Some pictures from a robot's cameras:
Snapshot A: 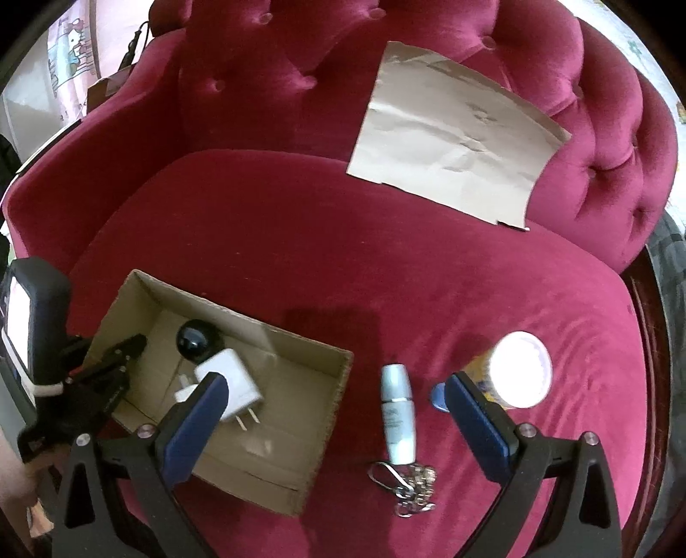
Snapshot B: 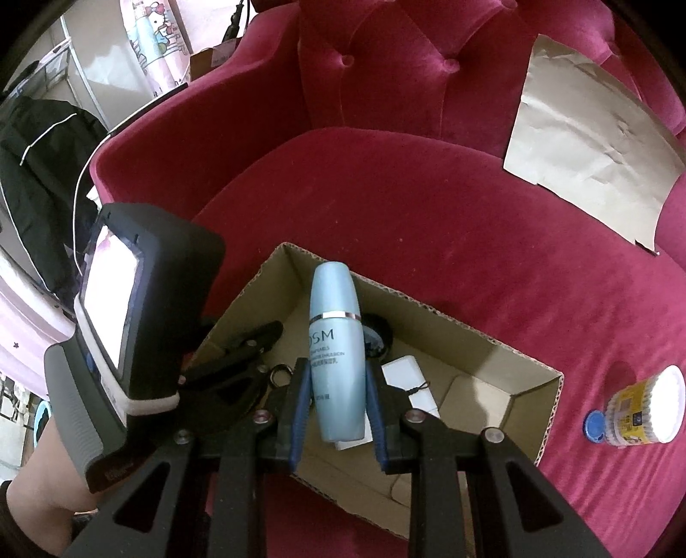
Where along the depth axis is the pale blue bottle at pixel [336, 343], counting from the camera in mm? The pale blue bottle at pixel [336, 343] sits about 111 mm away.
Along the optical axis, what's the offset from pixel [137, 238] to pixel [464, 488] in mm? by 69 mm
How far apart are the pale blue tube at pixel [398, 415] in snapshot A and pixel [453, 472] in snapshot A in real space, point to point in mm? About 90 mm apart.
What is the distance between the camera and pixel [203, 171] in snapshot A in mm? I'd say 382 mm.
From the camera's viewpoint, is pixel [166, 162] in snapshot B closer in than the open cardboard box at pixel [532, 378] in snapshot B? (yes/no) no
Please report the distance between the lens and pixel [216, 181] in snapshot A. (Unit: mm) 365 mm, roughly.
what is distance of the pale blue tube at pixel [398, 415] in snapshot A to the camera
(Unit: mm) 199 mm, roughly.
